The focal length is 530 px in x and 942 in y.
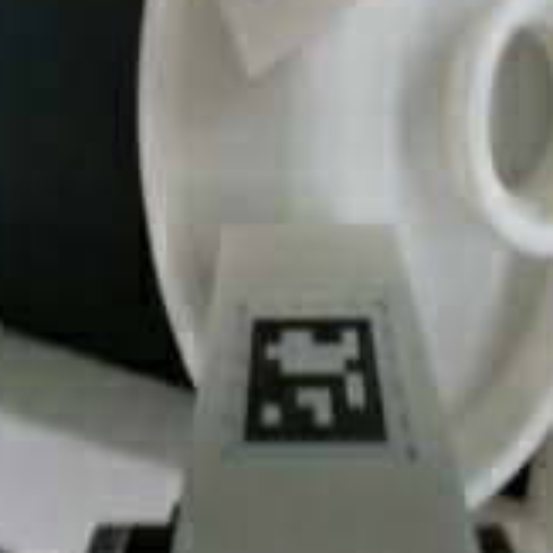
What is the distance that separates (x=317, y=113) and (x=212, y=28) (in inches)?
1.12

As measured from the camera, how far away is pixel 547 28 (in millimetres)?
119

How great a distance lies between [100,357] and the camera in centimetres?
15.5

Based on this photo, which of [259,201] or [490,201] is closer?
[490,201]

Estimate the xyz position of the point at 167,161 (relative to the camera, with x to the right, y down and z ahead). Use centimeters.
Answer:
(-2.5, -1.5, 12.5)

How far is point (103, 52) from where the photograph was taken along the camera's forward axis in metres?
0.145

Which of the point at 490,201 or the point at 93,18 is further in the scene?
the point at 93,18

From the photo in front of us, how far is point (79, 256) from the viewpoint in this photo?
6.00 inches

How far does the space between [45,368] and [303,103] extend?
0.265 ft

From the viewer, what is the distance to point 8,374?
0.141 m

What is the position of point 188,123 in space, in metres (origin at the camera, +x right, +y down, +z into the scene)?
(-0.022, -0.021, 0.132)

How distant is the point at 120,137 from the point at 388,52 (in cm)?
7.3

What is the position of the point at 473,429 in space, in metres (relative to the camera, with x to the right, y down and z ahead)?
(0.047, 0.020, 0.127)

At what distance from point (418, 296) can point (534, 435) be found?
3.1 cm

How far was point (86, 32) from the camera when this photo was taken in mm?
145

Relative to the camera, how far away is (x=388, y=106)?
0.133 m

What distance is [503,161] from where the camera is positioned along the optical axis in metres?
0.129

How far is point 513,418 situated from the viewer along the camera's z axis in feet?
0.401

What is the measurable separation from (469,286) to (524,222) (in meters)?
0.019

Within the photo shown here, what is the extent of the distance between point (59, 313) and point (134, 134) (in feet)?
0.123
